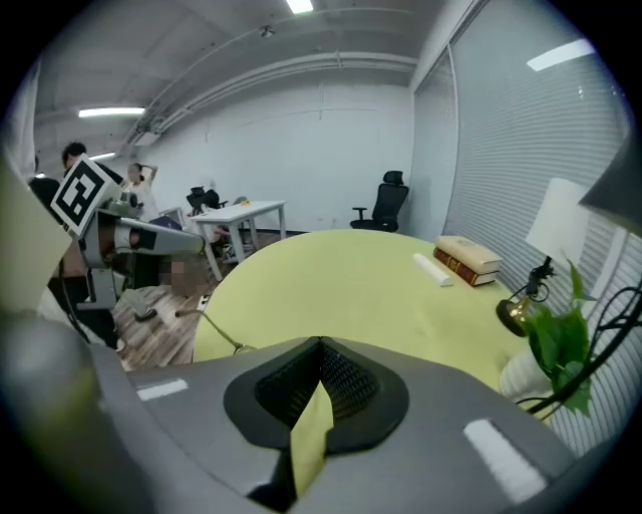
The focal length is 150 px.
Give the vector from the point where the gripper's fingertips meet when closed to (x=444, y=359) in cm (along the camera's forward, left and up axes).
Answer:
(8.8, -23.0, -12.8)

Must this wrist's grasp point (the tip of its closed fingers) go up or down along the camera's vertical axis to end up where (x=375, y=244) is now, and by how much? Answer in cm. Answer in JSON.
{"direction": "up", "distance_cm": 12.0}

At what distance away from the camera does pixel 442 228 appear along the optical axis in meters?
1.051

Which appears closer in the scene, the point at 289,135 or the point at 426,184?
the point at 426,184

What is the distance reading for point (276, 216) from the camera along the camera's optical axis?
2.941 metres

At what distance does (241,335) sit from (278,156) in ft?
9.610

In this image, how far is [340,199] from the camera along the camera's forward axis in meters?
2.458

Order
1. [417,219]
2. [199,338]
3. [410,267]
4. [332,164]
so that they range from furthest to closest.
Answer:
1. [332,164]
2. [417,219]
3. [410,267]
4. [199,338]

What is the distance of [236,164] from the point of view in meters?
2.527

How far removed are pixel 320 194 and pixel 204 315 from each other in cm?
256.3

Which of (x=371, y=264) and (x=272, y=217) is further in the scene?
(x=272, y=217)

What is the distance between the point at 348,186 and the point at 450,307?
2.413 meters

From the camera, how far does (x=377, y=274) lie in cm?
44.6

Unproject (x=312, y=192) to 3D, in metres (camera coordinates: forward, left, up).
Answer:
(2.517, 0.140, 1.174)

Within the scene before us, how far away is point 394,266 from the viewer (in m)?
0.488

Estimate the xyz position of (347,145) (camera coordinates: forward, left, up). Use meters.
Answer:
(2.016, -0.424, 1.784)

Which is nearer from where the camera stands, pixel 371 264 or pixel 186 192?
pixel 371 264

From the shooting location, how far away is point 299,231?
9.608 feet

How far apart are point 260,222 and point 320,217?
4.436 ft

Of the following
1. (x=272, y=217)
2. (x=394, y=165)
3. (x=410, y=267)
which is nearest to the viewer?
(x=410, y=267)

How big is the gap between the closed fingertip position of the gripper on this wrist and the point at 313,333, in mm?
180

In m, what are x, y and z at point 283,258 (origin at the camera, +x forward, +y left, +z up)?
(0.530, 0.132, 0.002)

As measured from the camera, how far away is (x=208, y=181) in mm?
2819

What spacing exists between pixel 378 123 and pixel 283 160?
1669 mm

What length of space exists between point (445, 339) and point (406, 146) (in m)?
2.607

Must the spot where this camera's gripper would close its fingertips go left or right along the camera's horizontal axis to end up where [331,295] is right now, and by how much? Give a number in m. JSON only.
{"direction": "right", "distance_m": 0.034}

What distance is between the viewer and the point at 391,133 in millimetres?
1741
